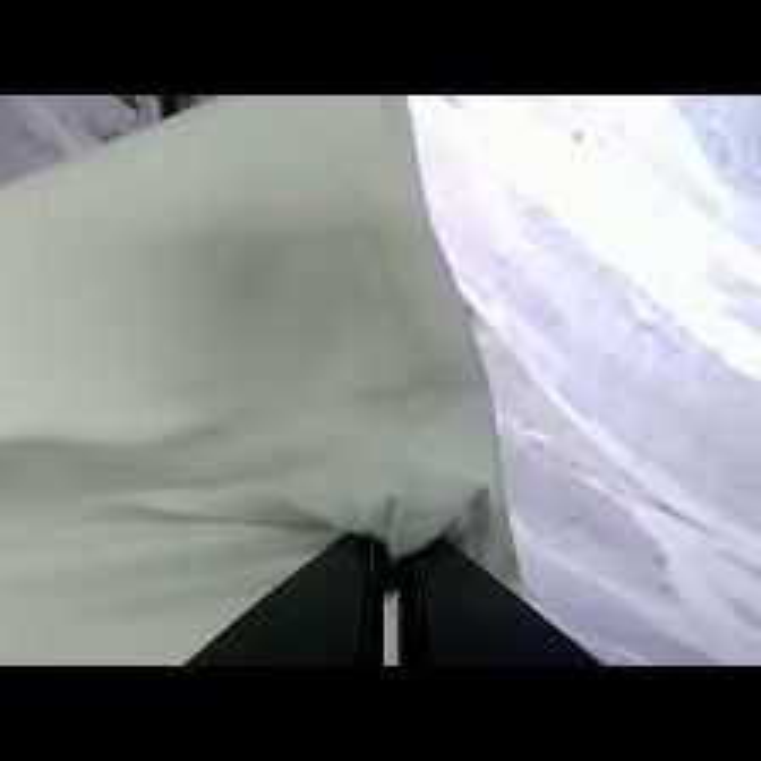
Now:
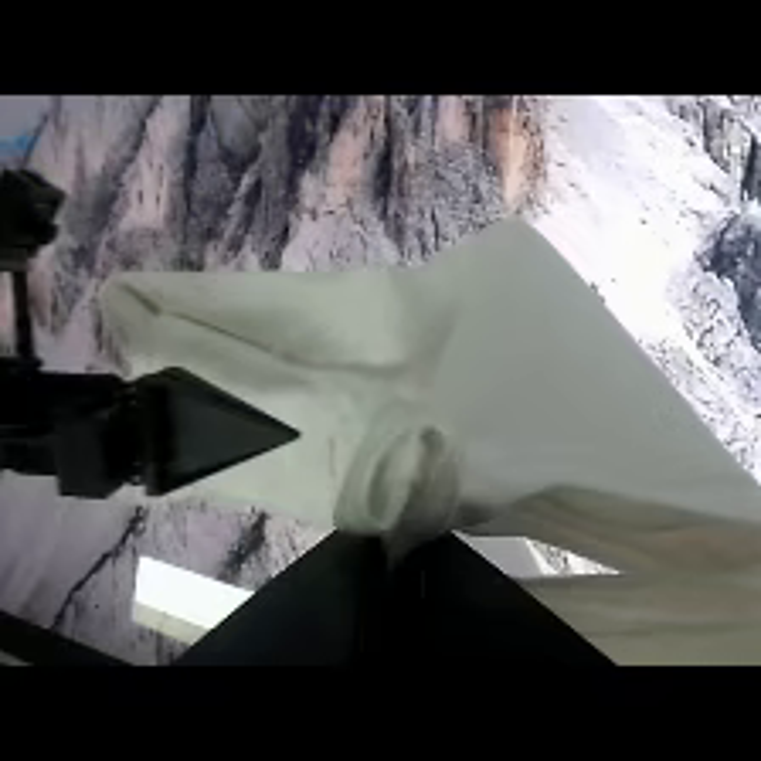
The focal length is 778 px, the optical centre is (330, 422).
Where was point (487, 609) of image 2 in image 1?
on the gripper
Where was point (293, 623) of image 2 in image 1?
on the gripper
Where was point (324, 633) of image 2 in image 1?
on the gripper
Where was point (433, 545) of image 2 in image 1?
on the gripper
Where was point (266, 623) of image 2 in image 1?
on the gripper
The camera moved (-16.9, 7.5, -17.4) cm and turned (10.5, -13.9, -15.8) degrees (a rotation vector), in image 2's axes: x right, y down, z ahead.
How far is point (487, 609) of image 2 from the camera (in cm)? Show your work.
In image 1: it moves with the camera, so can't triangulate
Depth by eye ≈ 11.6 cm
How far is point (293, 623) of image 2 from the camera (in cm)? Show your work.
In image 1: it moves with the camera, so can't triangulate
Depth by eye ≈ 11.0 cm
